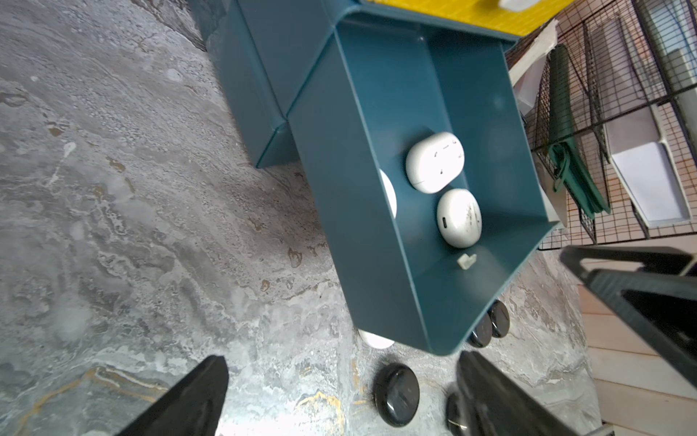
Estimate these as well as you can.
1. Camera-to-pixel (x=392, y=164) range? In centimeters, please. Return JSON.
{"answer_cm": 18.7}
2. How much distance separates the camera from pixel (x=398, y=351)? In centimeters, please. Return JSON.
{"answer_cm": 25.2}
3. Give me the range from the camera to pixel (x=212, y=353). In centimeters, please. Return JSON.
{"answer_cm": 16.8}
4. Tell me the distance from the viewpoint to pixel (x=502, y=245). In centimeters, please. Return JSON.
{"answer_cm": 18.6}
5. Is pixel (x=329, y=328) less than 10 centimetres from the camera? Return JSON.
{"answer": false}
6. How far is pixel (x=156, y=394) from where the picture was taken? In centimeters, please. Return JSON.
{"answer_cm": 14.9}
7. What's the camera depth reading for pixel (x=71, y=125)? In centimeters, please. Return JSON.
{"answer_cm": 15.5}
